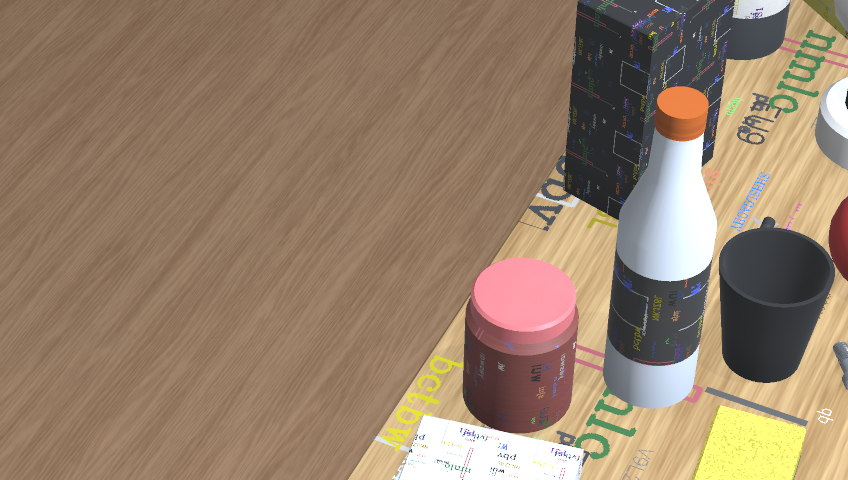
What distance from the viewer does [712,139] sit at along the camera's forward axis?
4.986 feet

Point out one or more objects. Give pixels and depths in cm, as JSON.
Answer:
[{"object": "bottle", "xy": [662, 262], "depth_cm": 126.5}]

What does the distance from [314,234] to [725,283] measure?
1.36 metres

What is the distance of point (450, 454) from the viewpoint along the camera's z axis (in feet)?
4.23

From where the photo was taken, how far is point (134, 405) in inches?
95.46

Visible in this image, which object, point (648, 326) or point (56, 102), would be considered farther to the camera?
point (56, 102)

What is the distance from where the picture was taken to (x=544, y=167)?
2742 millimetres

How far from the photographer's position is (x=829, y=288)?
1.32 meters

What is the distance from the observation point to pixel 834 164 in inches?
60.36

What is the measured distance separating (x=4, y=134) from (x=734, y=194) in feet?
4.90

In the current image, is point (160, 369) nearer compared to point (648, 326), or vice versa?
point (648, 326)

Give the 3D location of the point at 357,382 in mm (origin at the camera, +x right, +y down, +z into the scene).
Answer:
(-78, 167, 2456)

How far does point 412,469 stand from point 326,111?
1577 millimetres

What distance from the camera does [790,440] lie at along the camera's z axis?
1298mm

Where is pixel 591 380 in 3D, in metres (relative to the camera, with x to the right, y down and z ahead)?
(0.110, 0.092, 1.371)

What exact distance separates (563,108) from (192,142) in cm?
50.2

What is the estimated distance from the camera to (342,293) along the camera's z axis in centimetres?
256.5
